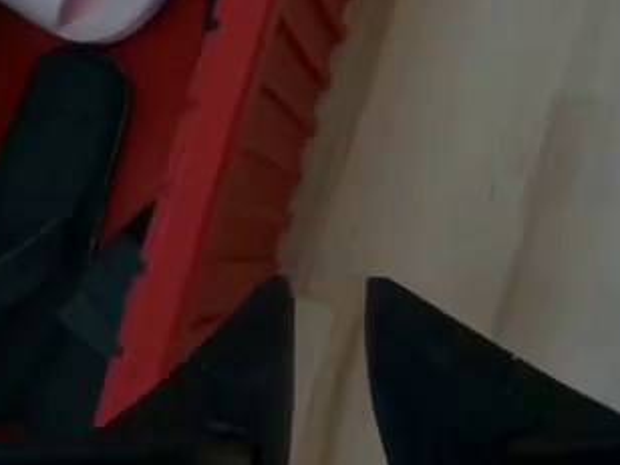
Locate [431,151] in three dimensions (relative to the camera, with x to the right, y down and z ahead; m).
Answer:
(0.075, -0.050, 0.409)

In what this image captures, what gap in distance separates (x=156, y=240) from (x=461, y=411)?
182 millimetres

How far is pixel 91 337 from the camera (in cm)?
38.1

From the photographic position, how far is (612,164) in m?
0.382

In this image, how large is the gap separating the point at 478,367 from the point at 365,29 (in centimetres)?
38.4

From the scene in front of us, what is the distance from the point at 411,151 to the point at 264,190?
0.113 m

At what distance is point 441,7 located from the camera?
416 millimetres

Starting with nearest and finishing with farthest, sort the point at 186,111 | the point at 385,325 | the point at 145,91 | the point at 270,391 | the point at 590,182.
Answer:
the point at 270,391
the point at 385,325
the point at 186,111
the point at 590,182
the point at 145,91

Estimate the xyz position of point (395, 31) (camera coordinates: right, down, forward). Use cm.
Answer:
(5.5, -13.1, 42.2)

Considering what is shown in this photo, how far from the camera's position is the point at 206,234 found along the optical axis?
0.234 meters

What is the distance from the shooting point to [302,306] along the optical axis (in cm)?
42.2

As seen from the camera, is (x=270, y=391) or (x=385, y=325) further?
(x=385, y=325)

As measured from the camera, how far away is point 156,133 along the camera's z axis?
1.451 feet

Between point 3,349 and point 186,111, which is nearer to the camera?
point 186,111

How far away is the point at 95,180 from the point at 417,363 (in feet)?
1.297

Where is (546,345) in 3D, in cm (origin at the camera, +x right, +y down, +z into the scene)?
(13.4, 6.4, 38.4)

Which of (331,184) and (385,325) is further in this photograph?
(331,184)

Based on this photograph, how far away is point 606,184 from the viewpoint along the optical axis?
0.382 m

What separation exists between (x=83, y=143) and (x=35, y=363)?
15.1cm

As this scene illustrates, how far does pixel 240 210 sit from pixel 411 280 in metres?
0.141

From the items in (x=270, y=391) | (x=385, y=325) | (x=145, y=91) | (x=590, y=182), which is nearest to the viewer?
(x=270, y=391)

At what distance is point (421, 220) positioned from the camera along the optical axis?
0.408 metres

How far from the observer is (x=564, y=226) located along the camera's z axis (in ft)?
1.267
